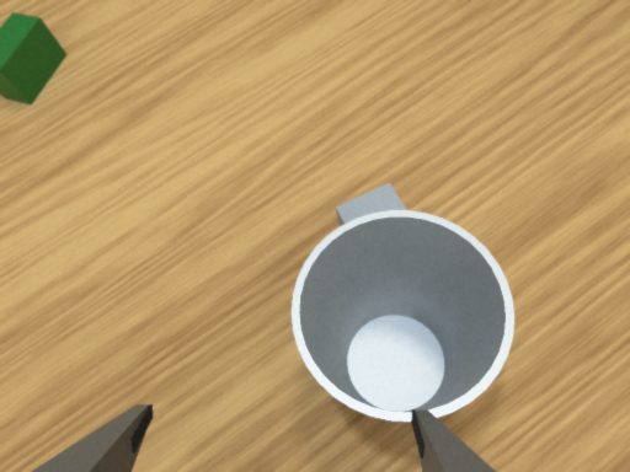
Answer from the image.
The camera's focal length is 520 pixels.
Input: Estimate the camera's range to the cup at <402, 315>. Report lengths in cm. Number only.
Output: 28.7
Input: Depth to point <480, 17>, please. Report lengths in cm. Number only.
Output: 38.3
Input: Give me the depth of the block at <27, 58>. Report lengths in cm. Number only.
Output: 38.5
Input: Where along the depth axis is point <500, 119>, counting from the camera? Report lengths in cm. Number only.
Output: 34.1
